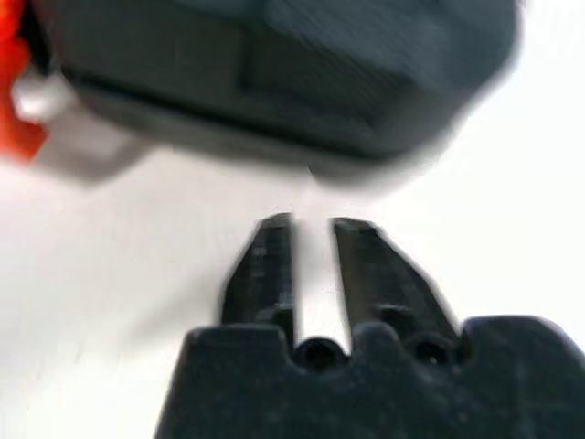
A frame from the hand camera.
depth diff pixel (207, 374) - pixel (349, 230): -5.3 centimeters
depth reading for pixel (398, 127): 12.7 centimeters
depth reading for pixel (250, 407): 4.9 centimeters
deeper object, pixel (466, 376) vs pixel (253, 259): Pixel (253, 259)
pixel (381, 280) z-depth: 7.8 centimeters
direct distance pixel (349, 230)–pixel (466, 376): 5.7 centimeters
